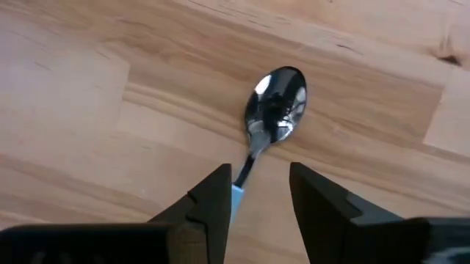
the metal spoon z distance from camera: 128 millimeters
